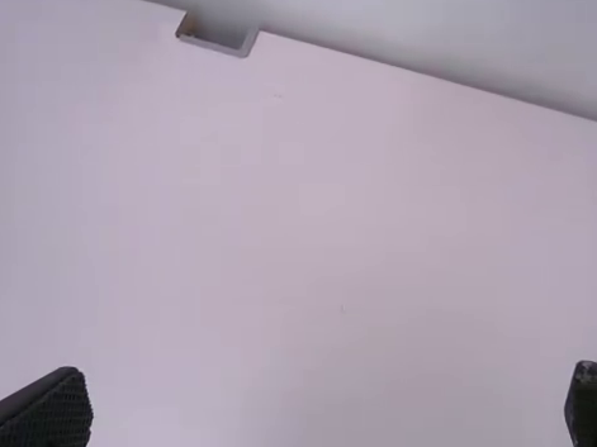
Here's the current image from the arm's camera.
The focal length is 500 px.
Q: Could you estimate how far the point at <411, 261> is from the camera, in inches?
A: 13.5 inches
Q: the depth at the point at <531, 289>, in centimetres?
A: 33.5 centimetres
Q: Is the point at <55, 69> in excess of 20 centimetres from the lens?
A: yep
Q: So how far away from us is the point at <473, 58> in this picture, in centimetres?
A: 39.8 centimetres
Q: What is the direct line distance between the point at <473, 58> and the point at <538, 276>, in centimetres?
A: 18.4 centimetres
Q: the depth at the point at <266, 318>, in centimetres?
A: 32.8 centimetres
